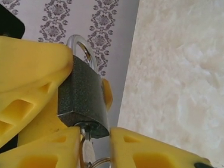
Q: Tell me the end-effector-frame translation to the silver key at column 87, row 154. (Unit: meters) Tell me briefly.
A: 0.003 m to the left, 0.007 m down and 0.002 m back from the fingertips.
